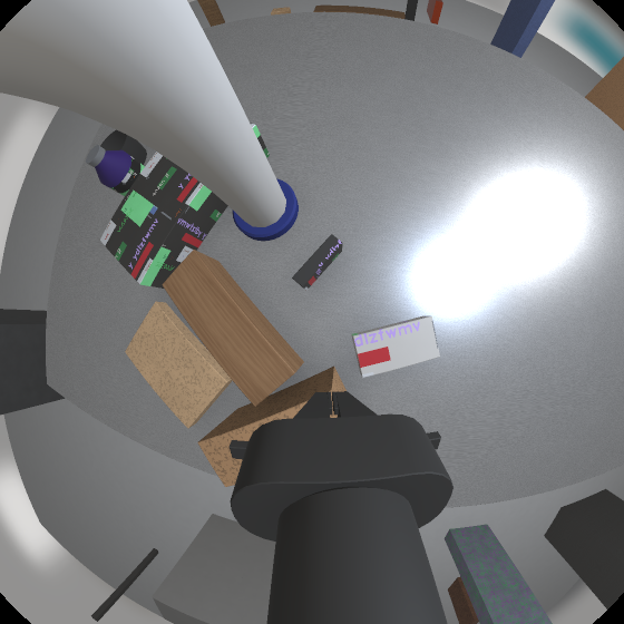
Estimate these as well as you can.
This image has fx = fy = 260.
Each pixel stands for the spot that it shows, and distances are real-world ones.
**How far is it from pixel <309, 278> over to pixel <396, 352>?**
130 millimetres

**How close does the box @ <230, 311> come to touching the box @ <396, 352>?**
66 millimetres

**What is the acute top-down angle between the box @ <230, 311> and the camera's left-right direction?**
48 degrees

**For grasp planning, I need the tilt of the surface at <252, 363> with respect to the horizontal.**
0 degrees

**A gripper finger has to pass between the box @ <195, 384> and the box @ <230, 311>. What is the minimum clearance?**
29 millimetres

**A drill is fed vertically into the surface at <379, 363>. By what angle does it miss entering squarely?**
0 degrees

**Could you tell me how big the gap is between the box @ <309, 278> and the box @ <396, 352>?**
79 millimetres

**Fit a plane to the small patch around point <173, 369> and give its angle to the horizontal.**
0 degrees

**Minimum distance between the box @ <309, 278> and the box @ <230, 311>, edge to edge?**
61 millimetres

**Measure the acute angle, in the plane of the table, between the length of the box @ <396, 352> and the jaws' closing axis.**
12 degrees

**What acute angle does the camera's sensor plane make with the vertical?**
84 degrees

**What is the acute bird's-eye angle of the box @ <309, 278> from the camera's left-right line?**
48 degrees

